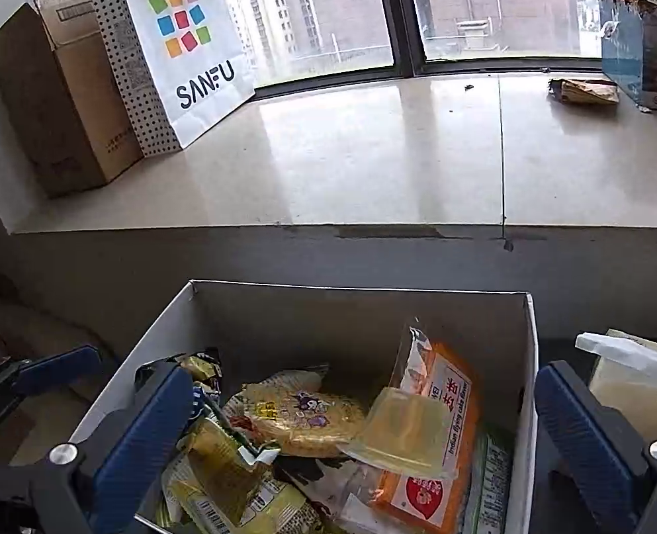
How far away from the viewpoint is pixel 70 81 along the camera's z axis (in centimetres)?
55.6

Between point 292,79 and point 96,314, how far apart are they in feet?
2.21

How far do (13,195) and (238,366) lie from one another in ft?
2.27

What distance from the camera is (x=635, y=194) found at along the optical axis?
27.7cm

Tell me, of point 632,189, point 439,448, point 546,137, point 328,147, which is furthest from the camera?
point 328,147

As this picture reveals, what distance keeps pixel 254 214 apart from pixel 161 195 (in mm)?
208

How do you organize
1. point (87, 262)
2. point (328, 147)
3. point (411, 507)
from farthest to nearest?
1. point (87, 262)
2. point (328, 147)
3. point (411, 507)

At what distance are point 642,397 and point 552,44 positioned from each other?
2.375 feet

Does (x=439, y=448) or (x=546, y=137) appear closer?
(x=439, y=448)

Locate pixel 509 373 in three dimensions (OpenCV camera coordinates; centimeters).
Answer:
(13.6, 8.2, 28.0)

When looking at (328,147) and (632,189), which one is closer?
(632,189)

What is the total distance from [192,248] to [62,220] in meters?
0.36

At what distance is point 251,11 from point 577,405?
0.98 metres

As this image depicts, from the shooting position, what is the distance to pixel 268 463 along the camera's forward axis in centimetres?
24.3

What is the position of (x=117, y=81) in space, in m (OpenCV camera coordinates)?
(-0.409, -0.345, 0.641)

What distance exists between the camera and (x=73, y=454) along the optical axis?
0.07 m

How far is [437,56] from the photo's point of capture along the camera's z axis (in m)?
0.74

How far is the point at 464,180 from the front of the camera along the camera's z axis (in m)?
0.36

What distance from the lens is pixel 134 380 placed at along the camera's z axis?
0.946 feet

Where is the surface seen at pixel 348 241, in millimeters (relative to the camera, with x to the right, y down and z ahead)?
(17, -22, 356)

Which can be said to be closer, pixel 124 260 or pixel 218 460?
pixel 218 460

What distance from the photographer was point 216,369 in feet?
1.08

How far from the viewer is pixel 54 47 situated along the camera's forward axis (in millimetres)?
508
